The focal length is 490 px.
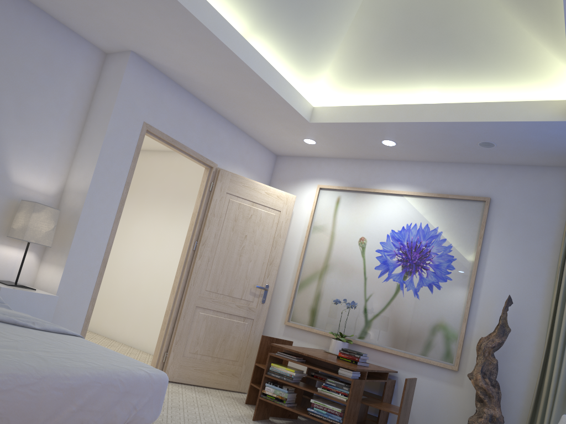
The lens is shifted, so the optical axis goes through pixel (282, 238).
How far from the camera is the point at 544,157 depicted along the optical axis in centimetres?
381

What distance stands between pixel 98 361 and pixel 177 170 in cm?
454

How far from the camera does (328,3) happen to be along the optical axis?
11.4 ft

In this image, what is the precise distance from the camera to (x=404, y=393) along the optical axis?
352cm

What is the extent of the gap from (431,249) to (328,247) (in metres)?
1.01

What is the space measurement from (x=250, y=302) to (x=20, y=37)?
2.86 meters

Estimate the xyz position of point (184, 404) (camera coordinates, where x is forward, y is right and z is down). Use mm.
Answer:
(3739, -754, 1271)

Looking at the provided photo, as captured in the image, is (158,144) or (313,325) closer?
(313,325)

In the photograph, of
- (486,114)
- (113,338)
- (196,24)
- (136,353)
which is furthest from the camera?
(113,338)

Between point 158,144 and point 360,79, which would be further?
point 158,144

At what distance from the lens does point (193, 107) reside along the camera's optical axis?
432cm

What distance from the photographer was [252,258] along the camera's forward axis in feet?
15.7

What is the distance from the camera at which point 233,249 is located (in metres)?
4.69

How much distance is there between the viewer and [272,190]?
488 cm

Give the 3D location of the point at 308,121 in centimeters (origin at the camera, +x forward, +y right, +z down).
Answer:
(426, 22, -101)

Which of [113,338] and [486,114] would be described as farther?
[113,338]

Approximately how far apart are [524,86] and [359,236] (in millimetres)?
1898

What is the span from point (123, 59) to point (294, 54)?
4.33ft

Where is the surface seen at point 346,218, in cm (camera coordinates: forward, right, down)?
(479, 62, -19)

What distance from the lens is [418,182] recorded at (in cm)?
451

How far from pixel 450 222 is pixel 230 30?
240cm

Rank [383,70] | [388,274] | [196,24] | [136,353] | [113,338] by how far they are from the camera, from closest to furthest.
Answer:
[196,24], [383,70], [388,274], [136,353], [113,338]

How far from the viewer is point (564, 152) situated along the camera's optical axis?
363 cm
